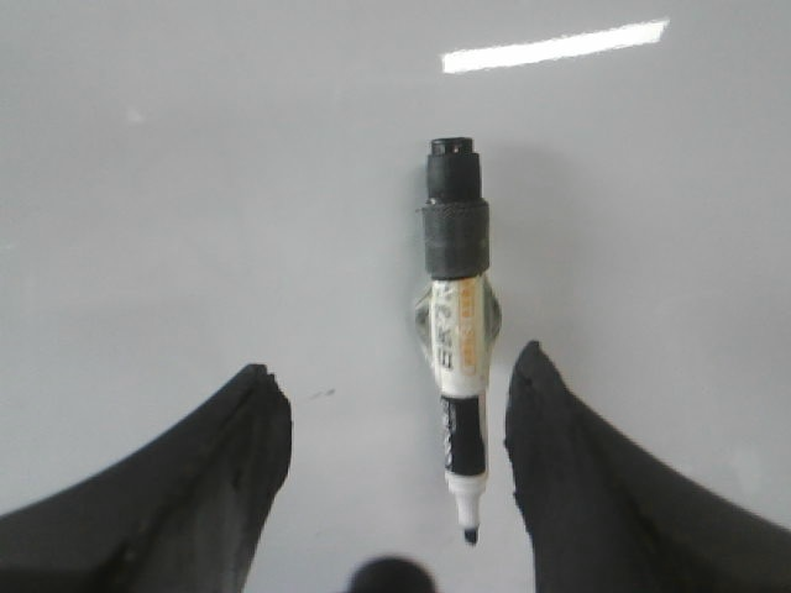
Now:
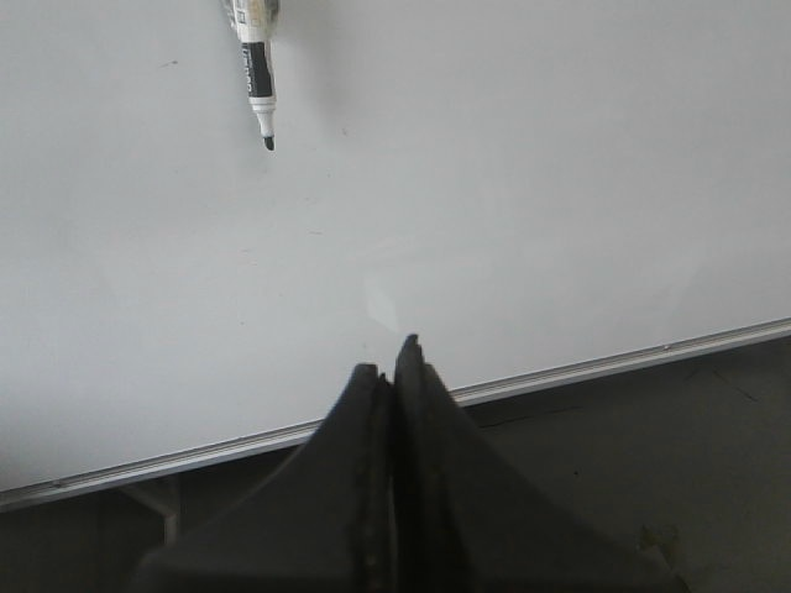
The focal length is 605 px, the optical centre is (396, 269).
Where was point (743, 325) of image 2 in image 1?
out of view
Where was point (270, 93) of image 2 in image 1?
[480, 469]
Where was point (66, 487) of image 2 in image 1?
out of view
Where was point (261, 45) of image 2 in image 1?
[474, 400]
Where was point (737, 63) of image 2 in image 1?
out of view
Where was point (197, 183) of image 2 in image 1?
[346, 554]
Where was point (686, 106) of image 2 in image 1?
out of view
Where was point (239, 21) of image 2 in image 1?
[440, 361]
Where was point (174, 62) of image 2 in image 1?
[336, 394]
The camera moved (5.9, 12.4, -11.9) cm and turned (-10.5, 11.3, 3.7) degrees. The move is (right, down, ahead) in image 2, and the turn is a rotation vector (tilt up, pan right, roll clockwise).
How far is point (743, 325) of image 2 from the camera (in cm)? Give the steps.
Match in image 1: out of view, so can't triangulate
Depth by eye ≈ 50.3 cm
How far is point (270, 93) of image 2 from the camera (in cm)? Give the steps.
Match in image 1: (480, 469)
Lens distortion: small
Without the rotation = (480, 469) rotated by (10.5, -11.3, -3.7) degrees = (367, 349)
Shift in y = 349 − 93 = 256 px
Pixels from centre = 349 − 269 = 80 px
Depth = (focal length × move down − pixels from centre × move ahead) / shift = (605 × 12.4 − 80 × (-11.9)) / 256 = (7502 − (-952)) / 256 = 8454 / 256 = 33.0 cm
